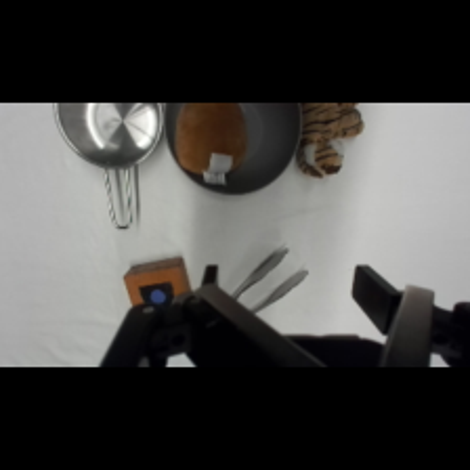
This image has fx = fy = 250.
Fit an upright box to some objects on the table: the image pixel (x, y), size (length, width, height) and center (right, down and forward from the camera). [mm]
orange box: [173, 271]; [96, 56, 37]; [-124, 71, 417] mm

